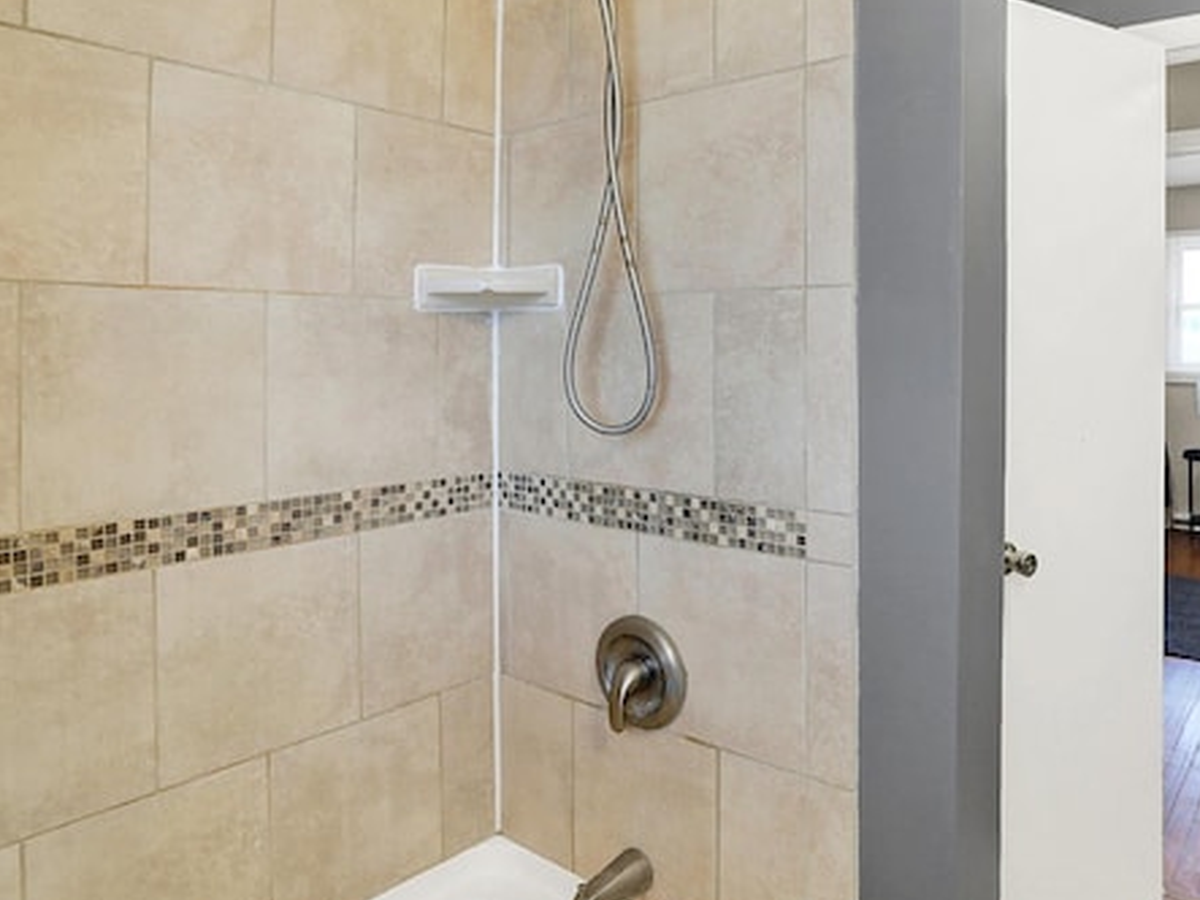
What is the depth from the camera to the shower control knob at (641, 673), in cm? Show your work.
Opposite edges: (639, 615), (639, 731)
Actual size across the line of sight ≈ 18.7 cm
Size in the image = 731 - 615 = 116 px
Focal length ≈ 860 px
Distance from the camera = focal length * actual size / size in the image = 860 * 18.7 / 116 = 138.6 cm
